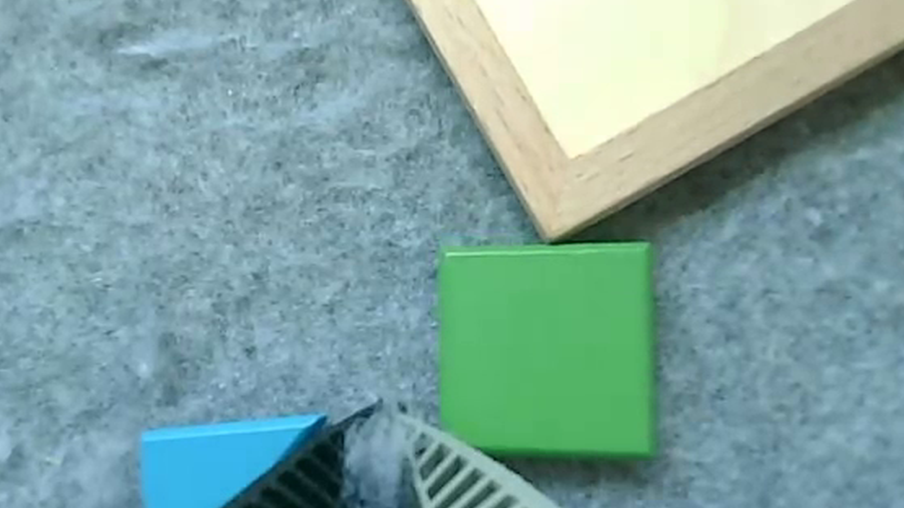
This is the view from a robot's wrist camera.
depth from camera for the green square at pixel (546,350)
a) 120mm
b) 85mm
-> a) 120mm
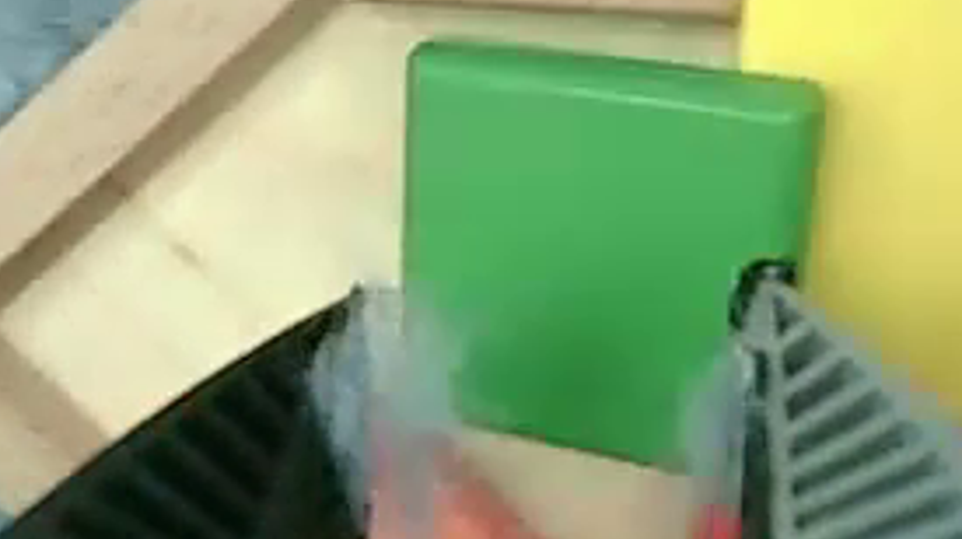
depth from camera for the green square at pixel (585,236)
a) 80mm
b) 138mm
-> b) 138mm
